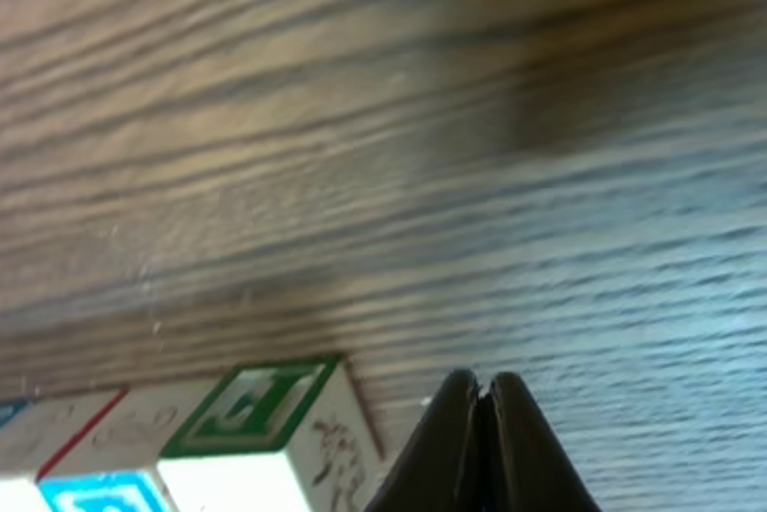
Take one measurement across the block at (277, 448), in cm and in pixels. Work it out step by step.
Actual span ≈ 4.3 cm
Edges: (166, 448), (375, 448)
Apparent span = 375 - 166 = 209 px
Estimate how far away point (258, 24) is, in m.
0.13
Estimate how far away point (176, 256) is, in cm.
14.9
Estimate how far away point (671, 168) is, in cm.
11.9
